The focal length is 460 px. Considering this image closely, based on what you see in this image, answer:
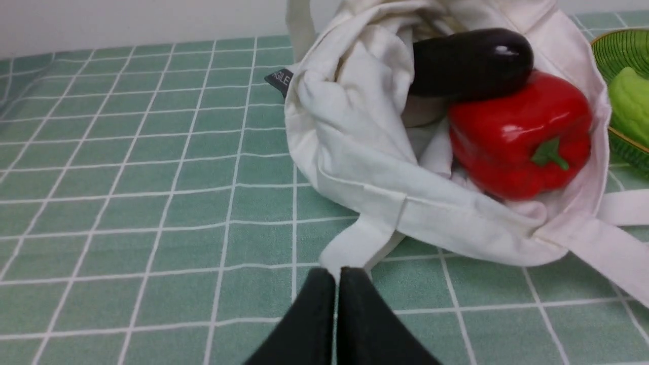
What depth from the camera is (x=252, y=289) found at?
0.283 m

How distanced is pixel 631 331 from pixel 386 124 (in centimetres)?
17.7

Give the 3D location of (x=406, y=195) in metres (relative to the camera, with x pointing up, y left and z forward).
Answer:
(-0.004, -0.044, 0.253)

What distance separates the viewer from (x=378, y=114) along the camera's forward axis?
0.862ft

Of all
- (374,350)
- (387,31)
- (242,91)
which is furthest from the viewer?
(242,91)

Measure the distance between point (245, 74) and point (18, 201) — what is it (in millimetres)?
241

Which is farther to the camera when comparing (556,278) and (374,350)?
(556,278)

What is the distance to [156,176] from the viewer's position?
36.4 cm

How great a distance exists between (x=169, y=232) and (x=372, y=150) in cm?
15.9

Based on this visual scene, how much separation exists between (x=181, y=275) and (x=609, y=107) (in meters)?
0.285

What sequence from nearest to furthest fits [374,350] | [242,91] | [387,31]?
1. [374,350]
2. [387,31]
3. [242,91]

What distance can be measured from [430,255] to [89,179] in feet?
0.880

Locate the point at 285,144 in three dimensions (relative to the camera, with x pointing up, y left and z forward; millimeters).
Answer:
(38, 35, 392)

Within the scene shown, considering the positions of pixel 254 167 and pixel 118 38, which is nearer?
pixel 254 167

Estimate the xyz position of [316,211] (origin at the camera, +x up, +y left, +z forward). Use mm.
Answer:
(-17, 8, 331)

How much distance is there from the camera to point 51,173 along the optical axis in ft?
1.216

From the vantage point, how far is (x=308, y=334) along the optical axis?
0.272 feet

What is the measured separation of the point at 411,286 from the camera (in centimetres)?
28.0

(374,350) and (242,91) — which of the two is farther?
(242,91)

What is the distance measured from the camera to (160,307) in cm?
27.5

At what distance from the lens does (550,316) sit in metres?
0.263

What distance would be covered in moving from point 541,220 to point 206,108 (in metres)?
0.307

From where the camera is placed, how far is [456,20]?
0.316 m
